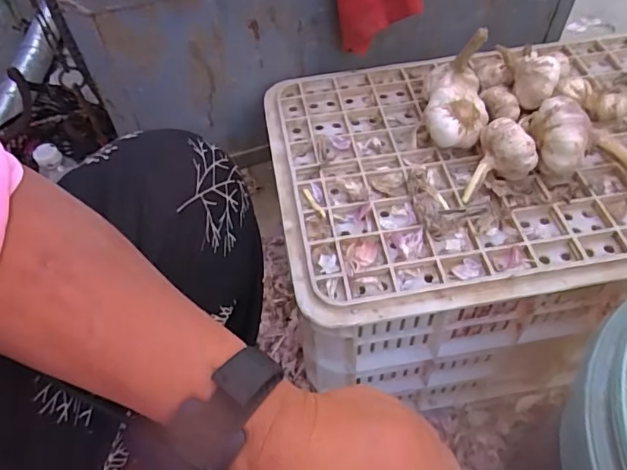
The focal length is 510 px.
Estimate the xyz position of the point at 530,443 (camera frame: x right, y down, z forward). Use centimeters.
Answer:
(26.8, 25.7, 62.4)

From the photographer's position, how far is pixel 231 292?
38.1cm

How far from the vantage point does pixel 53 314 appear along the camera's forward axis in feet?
0.805

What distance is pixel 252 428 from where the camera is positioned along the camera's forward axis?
0.245 metres

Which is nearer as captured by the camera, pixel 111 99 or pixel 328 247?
pixel 328 247

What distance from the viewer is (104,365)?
0.815ft

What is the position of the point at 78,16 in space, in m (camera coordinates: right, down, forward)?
(-0.236, -0.220, 0.509)

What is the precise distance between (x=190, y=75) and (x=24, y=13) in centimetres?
78.4

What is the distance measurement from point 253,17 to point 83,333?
44.3 centimetres

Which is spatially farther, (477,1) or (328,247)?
(477,1)

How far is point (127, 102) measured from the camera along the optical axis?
591 mm

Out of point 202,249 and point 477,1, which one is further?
point 477,1

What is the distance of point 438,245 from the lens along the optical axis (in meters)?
0.474

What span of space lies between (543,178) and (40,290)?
0.462 metres

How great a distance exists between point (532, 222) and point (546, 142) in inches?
3.02

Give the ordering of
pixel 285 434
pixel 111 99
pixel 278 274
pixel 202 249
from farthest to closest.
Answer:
pixel 278 274
pixel 111 99
pixel 202 249
pixel 285 434

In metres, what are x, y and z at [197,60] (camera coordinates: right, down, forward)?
(-0.136, -0.205, 0.593)

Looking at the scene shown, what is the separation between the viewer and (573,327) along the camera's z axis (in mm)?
531

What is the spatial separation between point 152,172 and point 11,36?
1078mm

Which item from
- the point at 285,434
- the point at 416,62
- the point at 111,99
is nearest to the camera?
the point at 285,434

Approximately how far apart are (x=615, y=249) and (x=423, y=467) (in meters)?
0.341

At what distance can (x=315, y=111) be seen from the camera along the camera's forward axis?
23.27 inches

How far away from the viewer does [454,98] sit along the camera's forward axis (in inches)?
20.34
